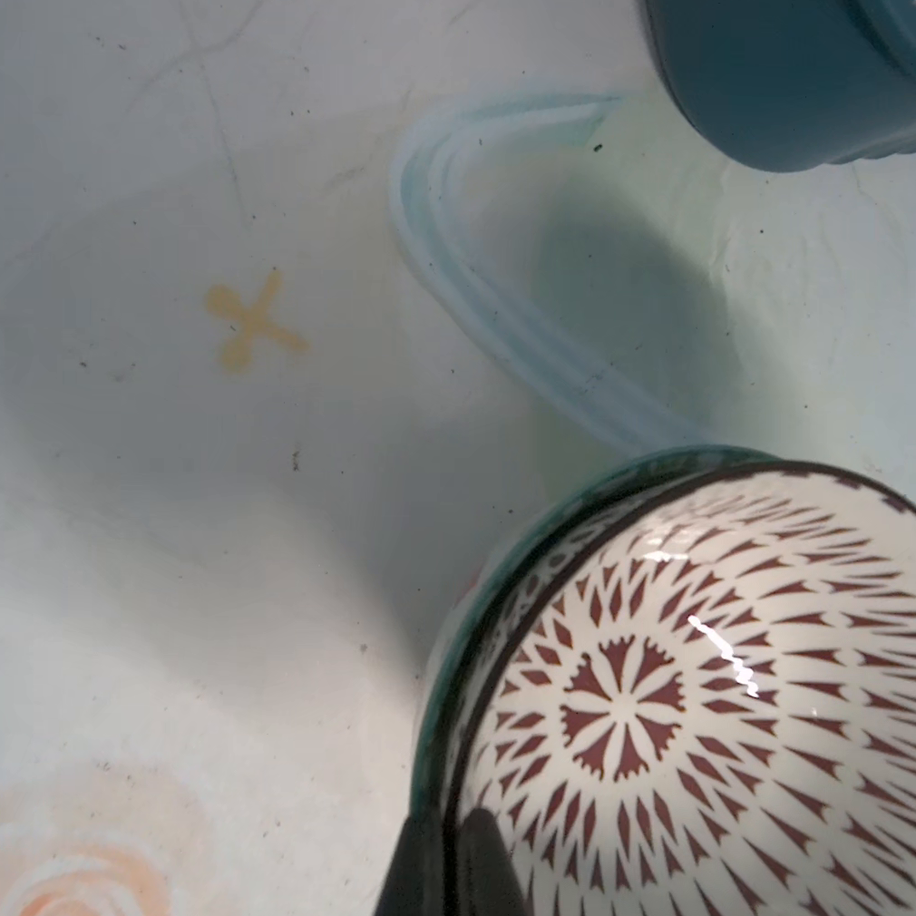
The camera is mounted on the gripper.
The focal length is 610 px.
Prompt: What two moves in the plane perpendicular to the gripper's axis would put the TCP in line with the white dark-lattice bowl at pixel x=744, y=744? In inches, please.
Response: Move 2.8 in to the right and 1.4 in down.

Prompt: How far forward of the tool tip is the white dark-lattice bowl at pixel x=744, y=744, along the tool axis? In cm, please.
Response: About 4.2 cm, forward only.

